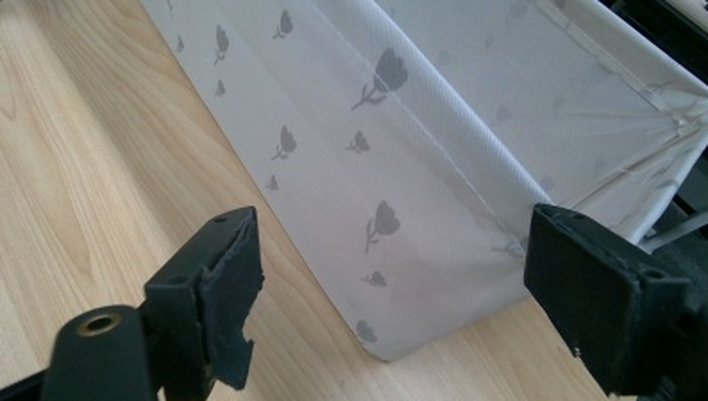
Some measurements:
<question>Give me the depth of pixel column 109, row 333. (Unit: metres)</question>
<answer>0.059 metres</answer>
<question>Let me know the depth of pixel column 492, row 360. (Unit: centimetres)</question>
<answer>32.1 centimetres</answer>
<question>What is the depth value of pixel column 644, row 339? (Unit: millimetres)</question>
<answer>65 millimetres</answer>
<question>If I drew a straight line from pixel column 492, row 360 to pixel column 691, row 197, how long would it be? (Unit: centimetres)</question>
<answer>157.7 centimetres</answer>
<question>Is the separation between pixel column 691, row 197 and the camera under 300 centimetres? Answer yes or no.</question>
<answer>yes</answer>
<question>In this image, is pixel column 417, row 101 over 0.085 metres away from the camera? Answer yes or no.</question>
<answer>yes</answer>
